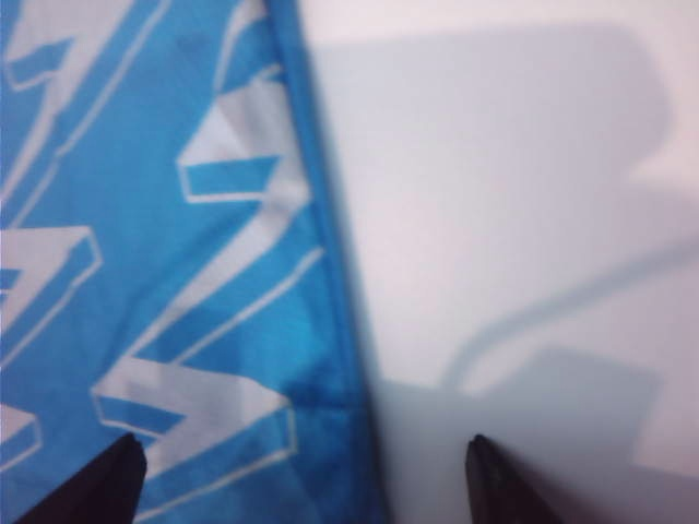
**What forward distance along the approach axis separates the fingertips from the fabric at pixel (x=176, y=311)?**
5.4 cm

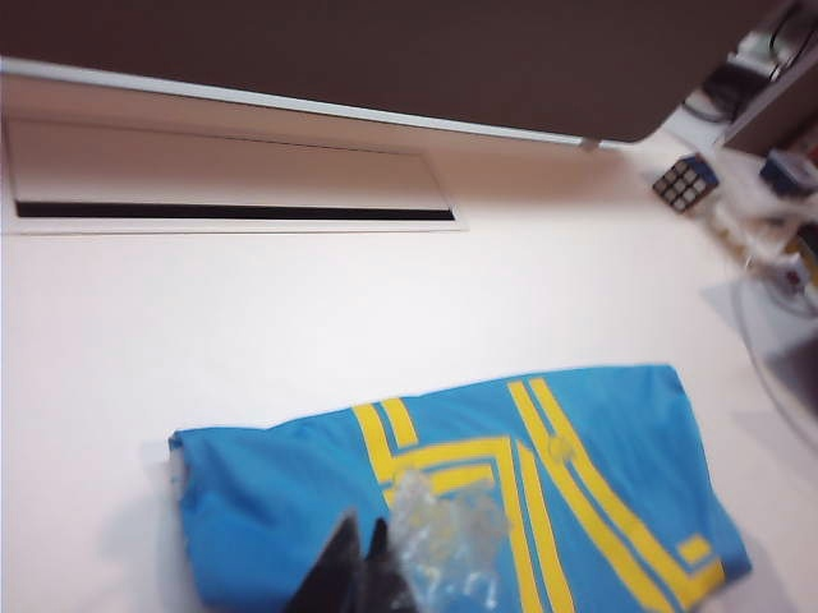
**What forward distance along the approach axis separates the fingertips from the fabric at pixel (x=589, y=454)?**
29.2 cm

